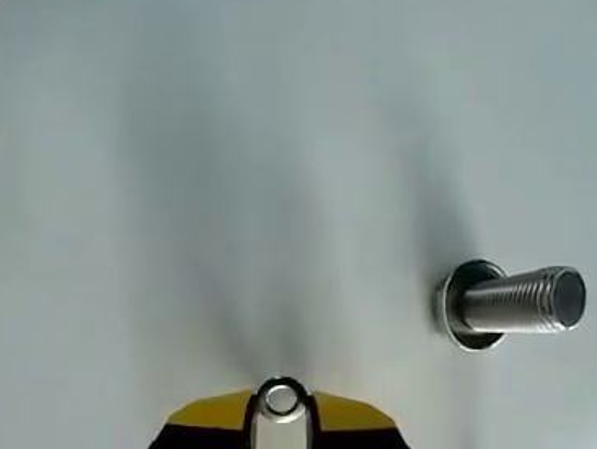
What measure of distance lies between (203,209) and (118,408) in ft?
0.315

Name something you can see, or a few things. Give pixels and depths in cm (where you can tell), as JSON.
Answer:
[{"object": "silver metal ring washer", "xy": [283, 399]}, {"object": "threaded steel upright bolt", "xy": [512, 301], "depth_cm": 9.2}, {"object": "white table", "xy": [221, 142], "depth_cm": 15.2}]

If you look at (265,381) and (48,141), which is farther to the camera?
(48,141)

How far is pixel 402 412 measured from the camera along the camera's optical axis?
0.415 feet

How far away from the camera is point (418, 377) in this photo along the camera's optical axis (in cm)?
13.1

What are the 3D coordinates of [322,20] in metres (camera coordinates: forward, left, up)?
(0.177, -0.016, 0.119)

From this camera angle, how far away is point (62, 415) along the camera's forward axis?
11.4 cm

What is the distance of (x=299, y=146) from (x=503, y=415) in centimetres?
16.2

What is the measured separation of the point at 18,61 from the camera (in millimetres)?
165

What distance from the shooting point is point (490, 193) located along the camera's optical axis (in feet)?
0.508

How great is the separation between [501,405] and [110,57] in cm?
27.9

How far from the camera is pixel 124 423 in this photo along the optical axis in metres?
0.117

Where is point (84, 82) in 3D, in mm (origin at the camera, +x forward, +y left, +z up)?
(160, 120, 85)

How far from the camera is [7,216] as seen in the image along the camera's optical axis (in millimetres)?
137

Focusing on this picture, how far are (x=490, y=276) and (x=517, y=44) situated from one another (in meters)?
0.186

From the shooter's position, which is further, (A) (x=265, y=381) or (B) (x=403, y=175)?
(B) (x=403, y=175)

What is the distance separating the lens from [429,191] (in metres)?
0.152

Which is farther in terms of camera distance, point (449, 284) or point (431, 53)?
point (431, 53)
